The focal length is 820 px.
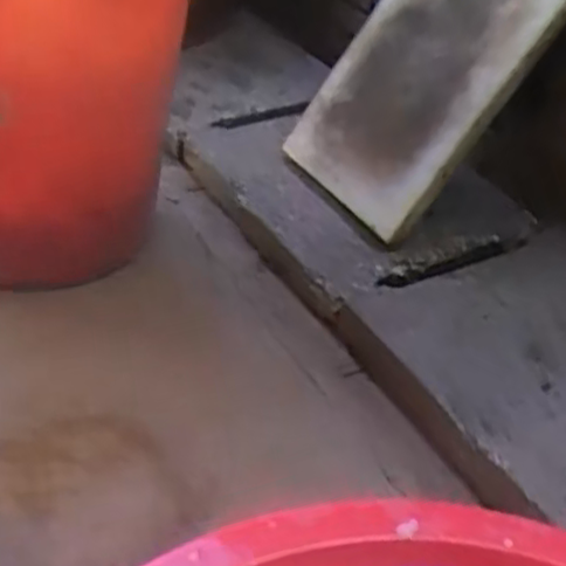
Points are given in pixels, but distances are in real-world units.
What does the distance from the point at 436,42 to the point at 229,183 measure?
0.39m

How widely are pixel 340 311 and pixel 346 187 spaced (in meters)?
0.24

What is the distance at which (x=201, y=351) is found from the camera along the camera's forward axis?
99.9 cm

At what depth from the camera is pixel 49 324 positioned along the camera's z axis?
103.3cm

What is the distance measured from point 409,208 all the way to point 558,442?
0.40 metres

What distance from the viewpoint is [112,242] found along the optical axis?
4.600 feet

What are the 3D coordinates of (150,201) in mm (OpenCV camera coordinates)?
(-222, -136, 1369)

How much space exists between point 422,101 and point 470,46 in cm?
10.2

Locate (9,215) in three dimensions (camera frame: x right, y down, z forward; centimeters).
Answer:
(-46.2, -11.4, 138.6)

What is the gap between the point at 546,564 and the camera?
2.173 feet

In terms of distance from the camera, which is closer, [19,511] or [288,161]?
[19,511]

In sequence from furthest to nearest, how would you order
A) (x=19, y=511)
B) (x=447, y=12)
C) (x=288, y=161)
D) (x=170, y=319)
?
1. (x=288, y=161)
2. (x=447, y=12)
3. (x=170, y=319)
4. (x=19, y=511)

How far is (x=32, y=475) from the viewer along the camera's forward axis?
880 mm

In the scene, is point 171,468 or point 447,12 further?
point 447,12

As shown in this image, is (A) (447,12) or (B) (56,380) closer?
(B) (56,380)

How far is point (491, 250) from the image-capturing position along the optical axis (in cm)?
118.3

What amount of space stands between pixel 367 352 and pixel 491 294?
185 millimetres

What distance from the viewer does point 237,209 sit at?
1322mm

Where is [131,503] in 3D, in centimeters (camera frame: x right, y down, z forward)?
(-16.1, 23.4, 88.2)

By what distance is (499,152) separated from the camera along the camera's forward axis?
50.73 inches

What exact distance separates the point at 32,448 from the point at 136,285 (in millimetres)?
282

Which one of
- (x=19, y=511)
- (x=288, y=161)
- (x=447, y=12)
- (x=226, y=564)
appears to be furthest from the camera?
(x=288, y=161)

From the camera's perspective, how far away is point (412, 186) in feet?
3.79
